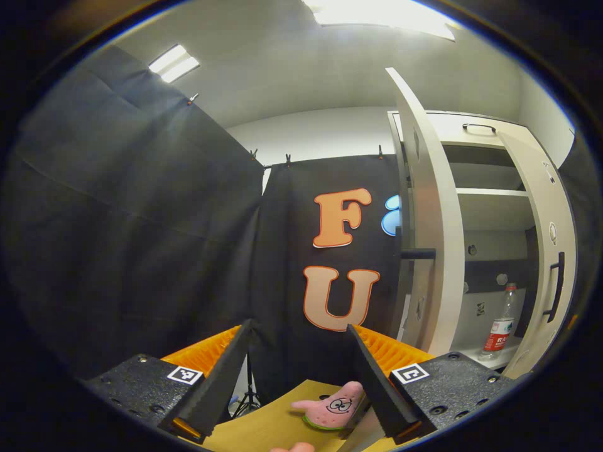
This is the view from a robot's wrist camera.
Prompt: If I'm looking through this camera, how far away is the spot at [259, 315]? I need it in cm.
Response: 77.5

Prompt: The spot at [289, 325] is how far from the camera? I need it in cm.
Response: 80.6

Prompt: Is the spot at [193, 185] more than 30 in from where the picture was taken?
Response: No.

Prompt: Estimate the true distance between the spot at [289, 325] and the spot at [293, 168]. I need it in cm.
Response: 94.6

